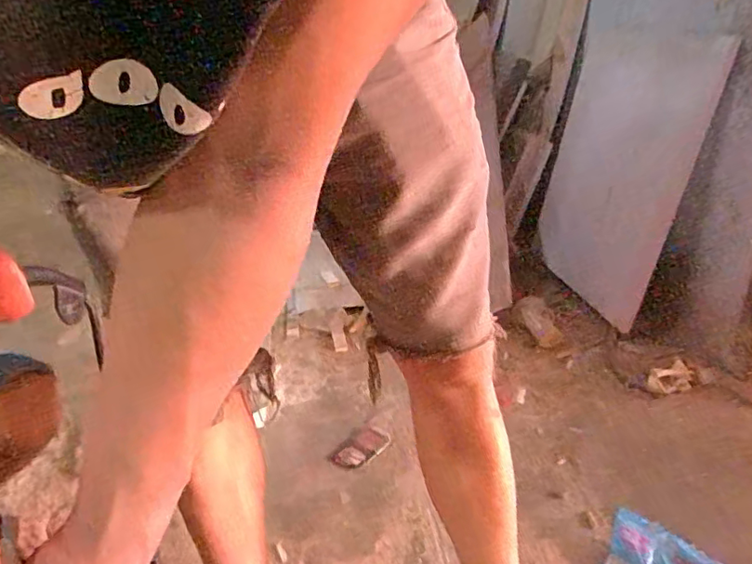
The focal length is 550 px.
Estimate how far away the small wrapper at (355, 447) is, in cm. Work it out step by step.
Endpoints: (338, 467), (382, 430)
Actual size ~ 11.1 cm
Size in pixels = sqrt((382 - 338)**2 + (467 - 430)**2) = 57 px
Depth = focal length * actual size / size in pixels = 550 * 11.1 / 57 = 107.1 cm
